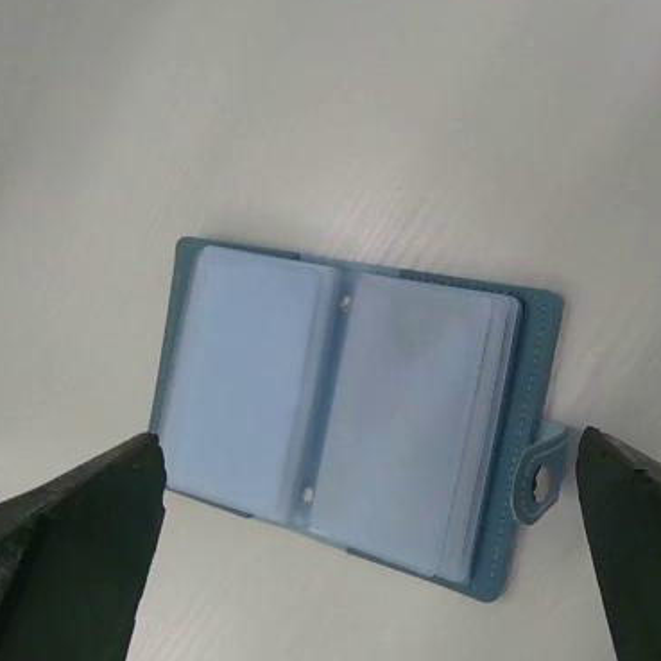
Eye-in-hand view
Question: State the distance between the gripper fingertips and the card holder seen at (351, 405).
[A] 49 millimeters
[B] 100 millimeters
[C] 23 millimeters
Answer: B

